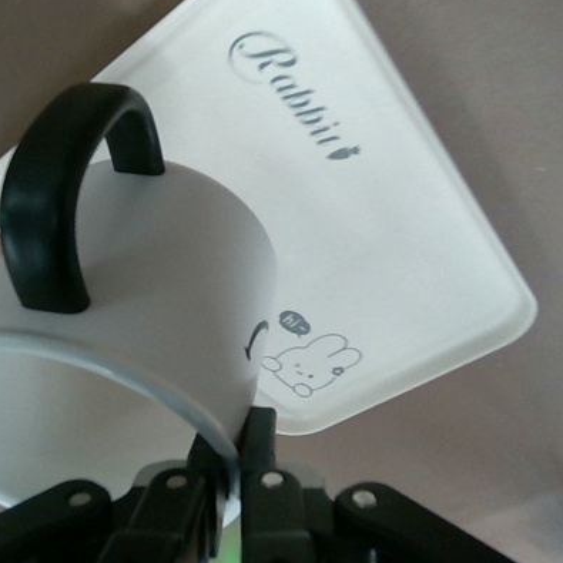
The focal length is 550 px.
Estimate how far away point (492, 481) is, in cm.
52.3
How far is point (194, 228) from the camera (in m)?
0.15
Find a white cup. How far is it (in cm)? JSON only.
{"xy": [136, 354], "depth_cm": 11.5}
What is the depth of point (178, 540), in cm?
9.4
